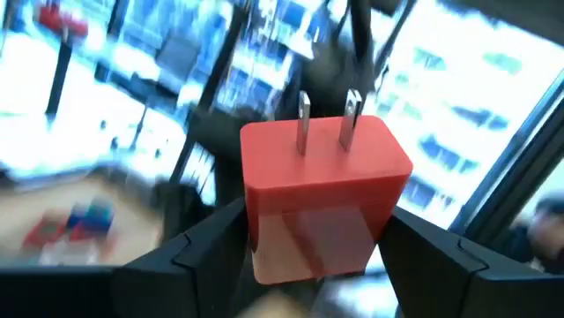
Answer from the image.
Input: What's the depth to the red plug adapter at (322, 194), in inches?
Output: About 3.0 inches.
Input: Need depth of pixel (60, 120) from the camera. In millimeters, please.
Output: About 2522 millimeters.
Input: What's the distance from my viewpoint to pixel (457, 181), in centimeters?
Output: About 259.2 centimeters.
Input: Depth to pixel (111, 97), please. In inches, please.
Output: About 114.8 inches.
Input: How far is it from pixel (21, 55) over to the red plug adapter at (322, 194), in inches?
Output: About 154.9 inches.
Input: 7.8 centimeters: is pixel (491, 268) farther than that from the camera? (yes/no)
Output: No.
